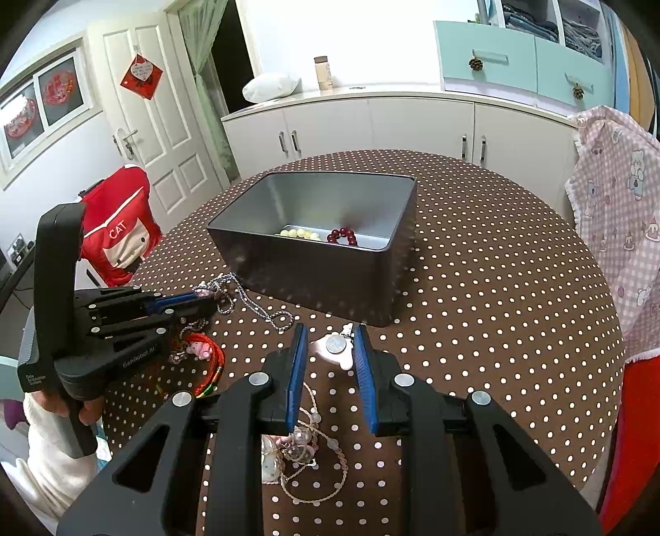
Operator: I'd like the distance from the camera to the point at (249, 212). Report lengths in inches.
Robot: 8.6
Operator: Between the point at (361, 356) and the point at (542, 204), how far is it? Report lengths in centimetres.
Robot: 31.5
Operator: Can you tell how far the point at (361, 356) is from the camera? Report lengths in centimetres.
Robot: 9.6
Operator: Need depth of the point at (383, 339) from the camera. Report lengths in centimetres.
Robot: 16.1
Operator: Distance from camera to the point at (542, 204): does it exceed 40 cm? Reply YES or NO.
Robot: NO.
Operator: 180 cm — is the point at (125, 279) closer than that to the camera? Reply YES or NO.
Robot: YES.
